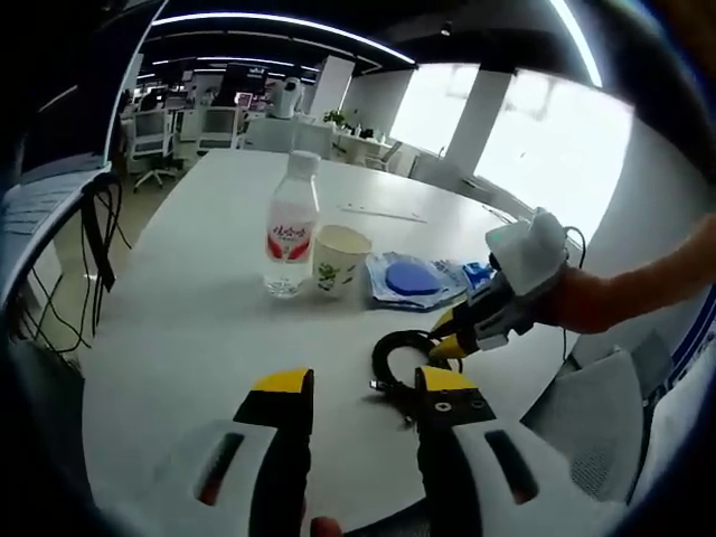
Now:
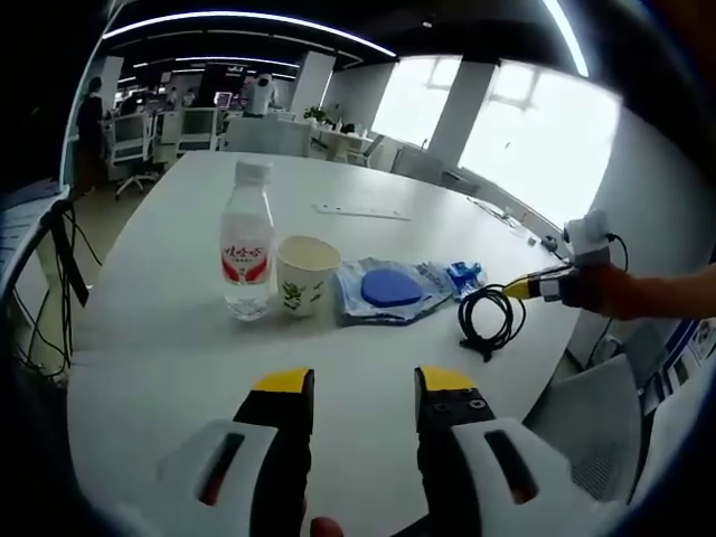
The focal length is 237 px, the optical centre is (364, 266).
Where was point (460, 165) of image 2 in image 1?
[476, 173]
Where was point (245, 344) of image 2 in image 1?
[280, 318]
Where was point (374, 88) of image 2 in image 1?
[392, 95]
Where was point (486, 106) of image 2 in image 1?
[502, 115]
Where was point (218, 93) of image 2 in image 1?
[239, 93]
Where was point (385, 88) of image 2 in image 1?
[403, 95]
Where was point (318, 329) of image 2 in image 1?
[347, 310]
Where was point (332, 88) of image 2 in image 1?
[351, 93]
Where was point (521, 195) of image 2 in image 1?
[536, 204]
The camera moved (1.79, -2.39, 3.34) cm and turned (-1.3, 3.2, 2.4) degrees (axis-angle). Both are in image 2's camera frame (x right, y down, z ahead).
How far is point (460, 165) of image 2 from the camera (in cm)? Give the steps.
Same point in image 1: (476, 173)
Lens distortion: too large to triangulate
Depth ~ 279.6 cm
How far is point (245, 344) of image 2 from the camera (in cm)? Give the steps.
Same point in image 1: (280, 318)
Lens distortion: too large to triangulate
Depth ~ 22.1 cm
